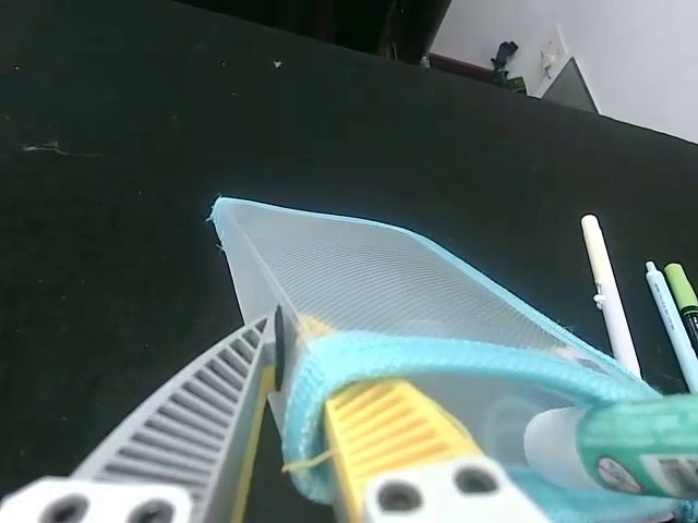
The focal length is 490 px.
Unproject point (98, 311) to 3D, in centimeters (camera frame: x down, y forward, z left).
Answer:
(2.9, 26.0, 12.5)

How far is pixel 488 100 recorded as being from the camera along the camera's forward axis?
483 millimetres

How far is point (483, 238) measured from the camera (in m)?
0.363

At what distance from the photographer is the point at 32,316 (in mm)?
251

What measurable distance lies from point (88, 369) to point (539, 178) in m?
0.366

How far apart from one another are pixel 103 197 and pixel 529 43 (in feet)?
4.206

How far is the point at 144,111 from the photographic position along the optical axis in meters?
0.366

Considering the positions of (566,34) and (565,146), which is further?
(566,34)

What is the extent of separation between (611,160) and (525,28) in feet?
3.183

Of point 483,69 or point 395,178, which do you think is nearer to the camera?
point 395,178

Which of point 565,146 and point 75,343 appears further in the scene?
point 565,146

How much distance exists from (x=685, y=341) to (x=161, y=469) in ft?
1.191

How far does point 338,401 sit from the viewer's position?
0.102m

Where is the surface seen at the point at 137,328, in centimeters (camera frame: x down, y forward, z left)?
(3.8, 25.9, 10.4)

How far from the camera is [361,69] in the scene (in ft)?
1.537

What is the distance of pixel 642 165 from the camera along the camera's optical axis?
474 millimetres

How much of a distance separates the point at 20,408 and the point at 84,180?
14.8 cm

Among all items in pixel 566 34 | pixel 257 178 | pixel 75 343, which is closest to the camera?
pixel 75 343

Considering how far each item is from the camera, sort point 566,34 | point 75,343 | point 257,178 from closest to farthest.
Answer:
point 75,343 → point 257,178 → point 566,34

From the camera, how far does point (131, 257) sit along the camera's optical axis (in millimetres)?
286

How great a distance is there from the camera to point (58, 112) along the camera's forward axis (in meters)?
0.345

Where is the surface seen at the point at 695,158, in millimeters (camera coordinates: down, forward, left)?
(-99, 506, -365)

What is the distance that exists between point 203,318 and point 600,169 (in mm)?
379
